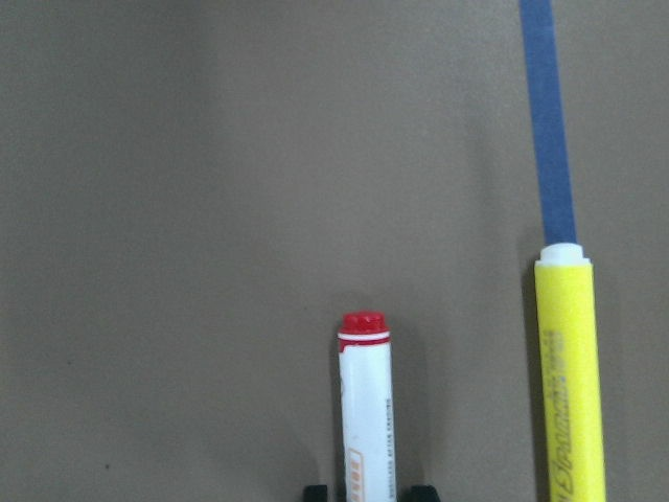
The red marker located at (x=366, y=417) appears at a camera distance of 0.140 m.
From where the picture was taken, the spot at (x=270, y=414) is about 0.156 m away.
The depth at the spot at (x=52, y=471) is 0.159 m.
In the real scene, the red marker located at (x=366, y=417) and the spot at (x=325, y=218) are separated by 0.062 m, point to point.
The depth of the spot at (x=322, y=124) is 0.155 m.
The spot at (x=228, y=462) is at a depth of 0.156 m.
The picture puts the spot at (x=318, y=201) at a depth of 0.155 m.
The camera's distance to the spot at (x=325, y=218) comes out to 0.155 m.
